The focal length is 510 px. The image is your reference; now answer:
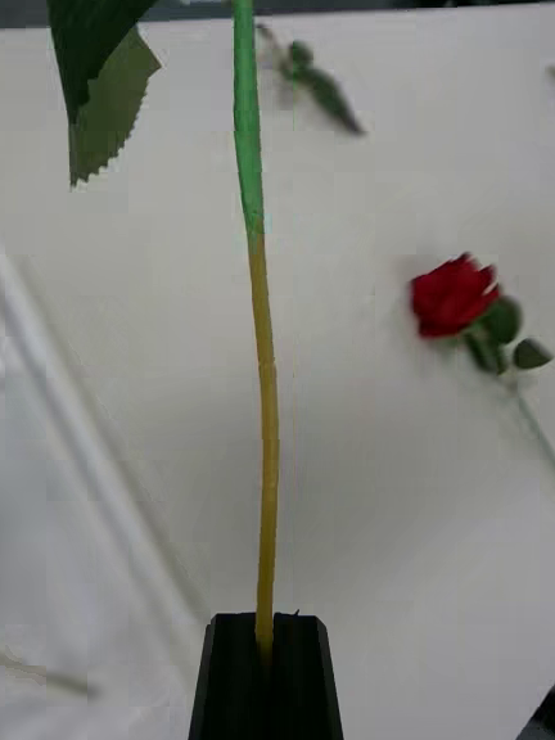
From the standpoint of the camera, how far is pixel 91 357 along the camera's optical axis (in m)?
0.365

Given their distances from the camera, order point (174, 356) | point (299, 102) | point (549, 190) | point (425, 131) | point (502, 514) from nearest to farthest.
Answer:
point (174, 356)
point (502, 514)
point (299, 102)
point (425, 131)
point (549, 190)

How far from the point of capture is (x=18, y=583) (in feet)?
0.962

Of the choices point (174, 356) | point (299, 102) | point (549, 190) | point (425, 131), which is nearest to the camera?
point (174, 356)

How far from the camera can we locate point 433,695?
0.393 meters

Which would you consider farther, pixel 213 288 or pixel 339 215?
pixel 339 215

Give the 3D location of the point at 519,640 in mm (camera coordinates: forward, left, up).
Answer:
(445, -216, -242)

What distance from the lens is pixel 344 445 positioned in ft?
1.416

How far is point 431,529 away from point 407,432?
88 mm

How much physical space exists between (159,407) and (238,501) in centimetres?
9.2

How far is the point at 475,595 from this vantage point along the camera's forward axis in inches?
17.30

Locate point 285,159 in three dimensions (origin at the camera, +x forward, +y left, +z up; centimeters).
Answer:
(51.1, -0.8, 21.2)

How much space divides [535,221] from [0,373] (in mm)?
651

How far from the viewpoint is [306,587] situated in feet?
1.238

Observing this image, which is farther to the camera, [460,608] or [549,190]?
[549,190]

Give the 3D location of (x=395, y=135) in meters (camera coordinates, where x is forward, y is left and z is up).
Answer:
(0.598, -0.139, 0.277)

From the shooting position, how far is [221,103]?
1.635 feet

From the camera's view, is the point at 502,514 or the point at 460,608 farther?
the point at 502,514

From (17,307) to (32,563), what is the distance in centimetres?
16.7

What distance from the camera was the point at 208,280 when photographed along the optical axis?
0.427 m

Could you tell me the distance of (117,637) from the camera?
0.306 metres

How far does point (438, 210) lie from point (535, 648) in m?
0.460

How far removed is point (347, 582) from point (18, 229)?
1.211 feet
